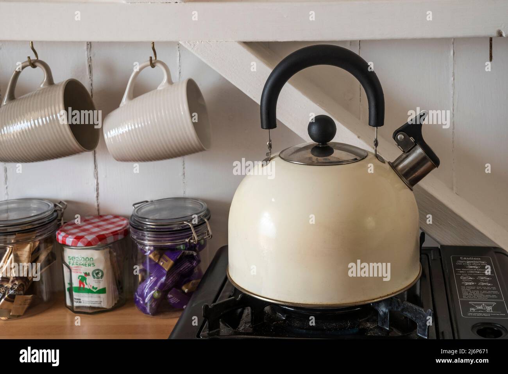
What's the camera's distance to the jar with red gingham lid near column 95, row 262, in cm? 93.5
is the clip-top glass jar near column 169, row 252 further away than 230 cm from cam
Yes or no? no
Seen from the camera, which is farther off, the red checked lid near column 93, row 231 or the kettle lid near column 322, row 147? red checked lid
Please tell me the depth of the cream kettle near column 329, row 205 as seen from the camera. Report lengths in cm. 73.6
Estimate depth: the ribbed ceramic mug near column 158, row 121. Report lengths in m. 0.887
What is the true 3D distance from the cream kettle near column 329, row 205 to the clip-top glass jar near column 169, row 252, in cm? 25.9
